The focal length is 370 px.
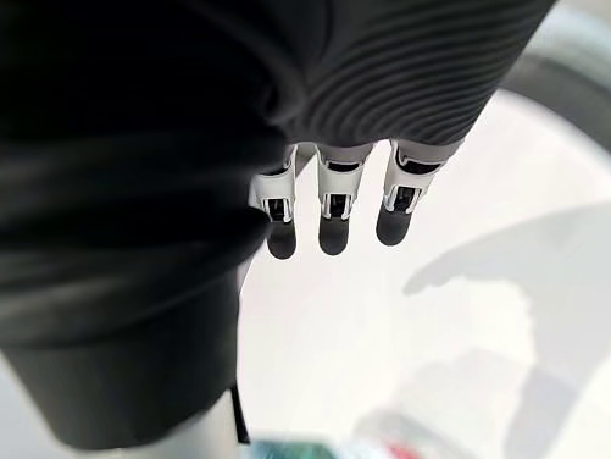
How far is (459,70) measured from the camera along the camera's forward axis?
0.220 feet

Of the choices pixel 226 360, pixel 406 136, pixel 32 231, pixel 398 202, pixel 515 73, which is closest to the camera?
pixel 32 231

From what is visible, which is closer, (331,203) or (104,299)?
(104,299)

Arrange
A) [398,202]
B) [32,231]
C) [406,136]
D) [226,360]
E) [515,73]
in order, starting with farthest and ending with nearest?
[515,73], [398,202], [406,136], [226,360], [32,231]

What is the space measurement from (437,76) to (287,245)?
0.362ft

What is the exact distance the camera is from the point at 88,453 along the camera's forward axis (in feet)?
0.20

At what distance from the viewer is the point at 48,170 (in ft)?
0.13

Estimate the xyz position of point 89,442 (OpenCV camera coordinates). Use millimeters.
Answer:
(-35, 35, 57)

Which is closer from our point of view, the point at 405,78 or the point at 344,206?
the point at 405,78

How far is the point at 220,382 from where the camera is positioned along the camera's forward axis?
0.06m

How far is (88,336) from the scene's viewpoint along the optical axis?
4.8cm

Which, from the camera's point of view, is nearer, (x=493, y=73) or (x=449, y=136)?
(x=493, y=73)

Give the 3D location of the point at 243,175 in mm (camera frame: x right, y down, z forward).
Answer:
(-9, -8, 57)

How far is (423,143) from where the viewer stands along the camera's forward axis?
9.7 cm

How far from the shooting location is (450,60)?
0.210 feet

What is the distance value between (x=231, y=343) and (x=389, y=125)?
0.06 m

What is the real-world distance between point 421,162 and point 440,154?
1.1cm

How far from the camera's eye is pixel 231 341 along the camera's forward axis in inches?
2.54

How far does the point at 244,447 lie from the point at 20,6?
176 mm

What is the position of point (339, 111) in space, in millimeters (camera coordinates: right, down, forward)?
(7, -23, 76)

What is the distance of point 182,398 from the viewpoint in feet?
0.19

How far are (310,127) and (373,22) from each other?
0.096 ft

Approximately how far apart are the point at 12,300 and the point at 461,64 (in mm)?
76
